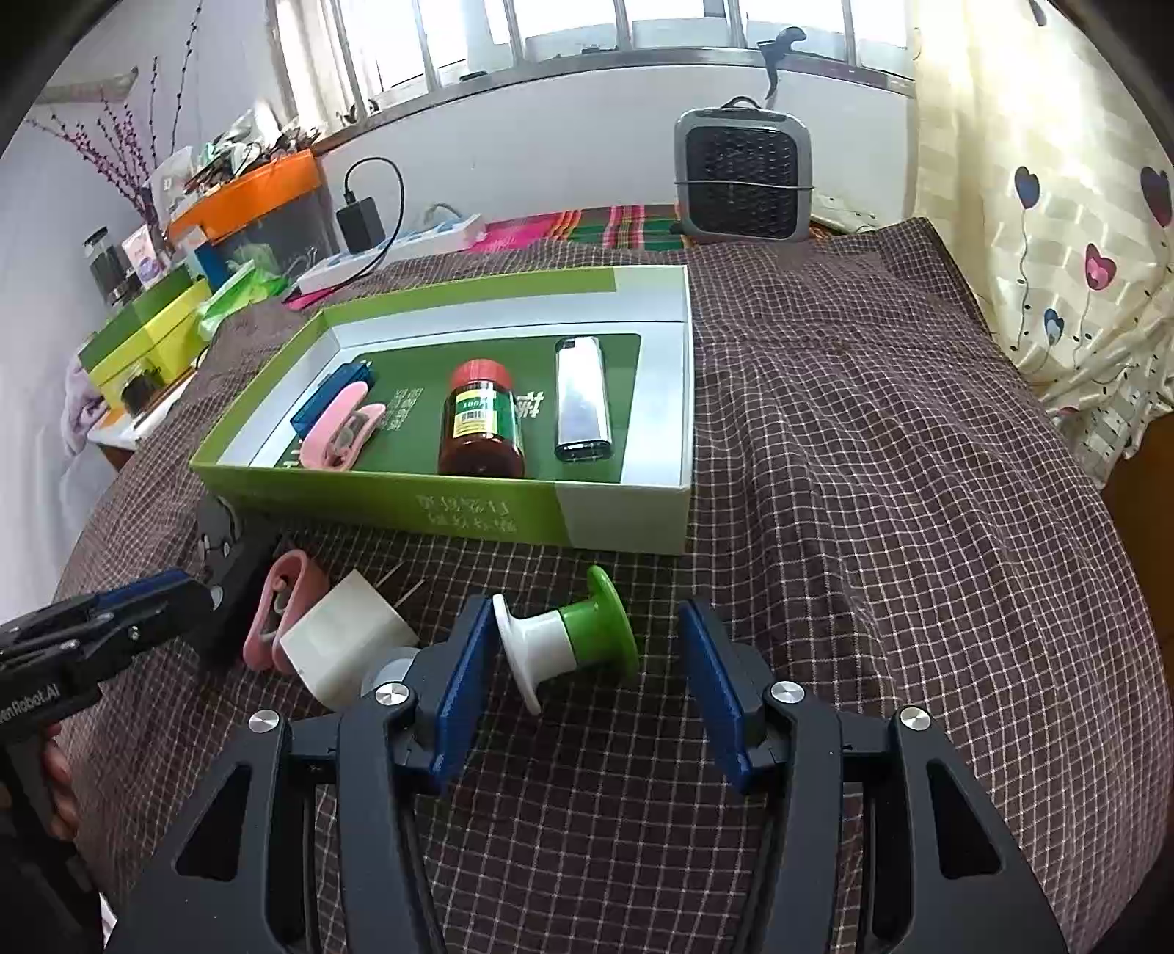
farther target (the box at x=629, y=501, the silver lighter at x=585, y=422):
The silver lighter
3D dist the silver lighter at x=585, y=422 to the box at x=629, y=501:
6 cm
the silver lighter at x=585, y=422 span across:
2 cm
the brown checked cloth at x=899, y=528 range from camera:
14 cm
